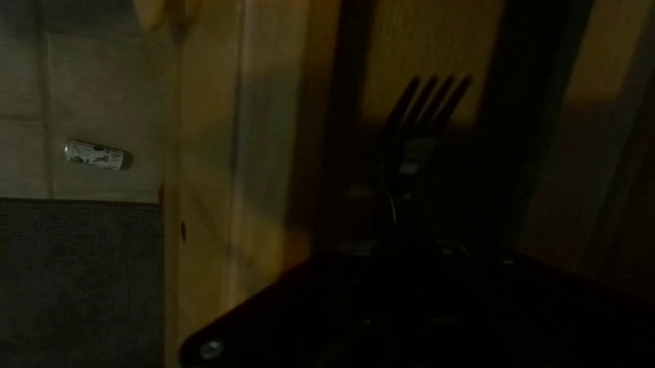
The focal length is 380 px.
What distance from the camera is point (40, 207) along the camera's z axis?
0.74 m

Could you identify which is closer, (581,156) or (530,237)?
(581,156)

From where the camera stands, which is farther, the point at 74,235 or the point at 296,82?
the point at 74,235

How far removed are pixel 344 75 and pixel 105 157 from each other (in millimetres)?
671

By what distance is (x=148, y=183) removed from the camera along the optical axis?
0.83m

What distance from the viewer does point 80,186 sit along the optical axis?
2.501 ft

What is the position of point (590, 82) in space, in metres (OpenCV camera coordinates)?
(0.113, -0.045, 0.163)

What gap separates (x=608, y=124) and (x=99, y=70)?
82.3 cm

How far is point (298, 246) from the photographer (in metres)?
0.12

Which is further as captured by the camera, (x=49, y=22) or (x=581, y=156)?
(x=49, y=22)

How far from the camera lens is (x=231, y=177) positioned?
134mm

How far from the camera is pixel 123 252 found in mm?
839

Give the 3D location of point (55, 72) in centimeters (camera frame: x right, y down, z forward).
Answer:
(-50.5, -21.0, 69.2)

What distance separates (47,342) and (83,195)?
339 mm

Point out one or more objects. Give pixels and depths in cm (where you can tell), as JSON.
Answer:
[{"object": "can", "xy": [94, 155], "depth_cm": 74.8}, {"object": "fork", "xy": [422, 115]}]

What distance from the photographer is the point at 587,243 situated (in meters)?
0.16

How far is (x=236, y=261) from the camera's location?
14.0 centimetres

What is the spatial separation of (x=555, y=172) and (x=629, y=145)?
0.112ft
